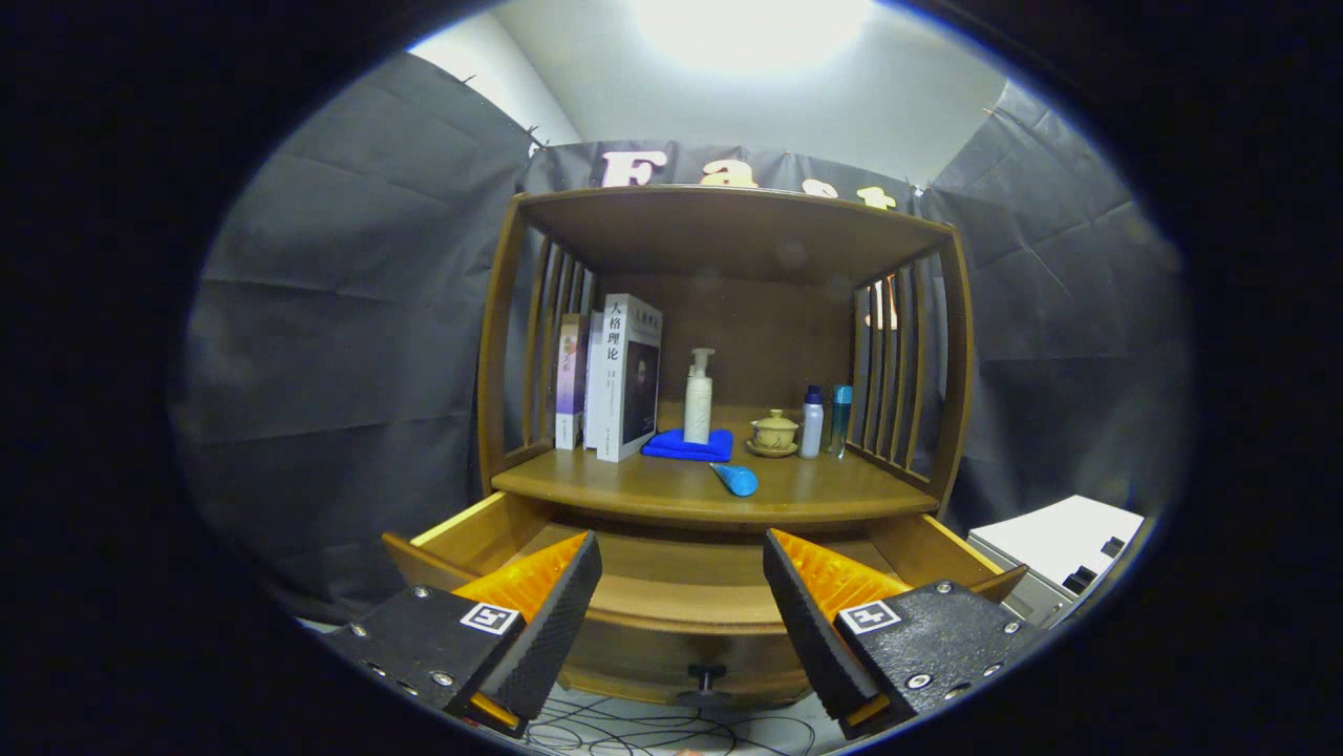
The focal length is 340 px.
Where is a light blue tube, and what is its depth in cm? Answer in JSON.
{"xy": [739, 479], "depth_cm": 36.8}
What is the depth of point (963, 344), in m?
0.28
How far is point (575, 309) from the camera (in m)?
0.54
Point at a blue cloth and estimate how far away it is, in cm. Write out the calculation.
Position in the image: (668, 444)
Edges: (646, 444), (731, 446)
Span in pixels = √((731 - 646)² + (446 - 444)²) = 85 px
Physical span ≈ 13.4 cm
Depth = focal length · physical span / span in pixels = 340 · 13.4 / 85 = 53.6 cm
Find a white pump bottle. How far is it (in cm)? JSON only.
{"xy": [697, 384], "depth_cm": 55.6}
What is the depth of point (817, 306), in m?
0.64
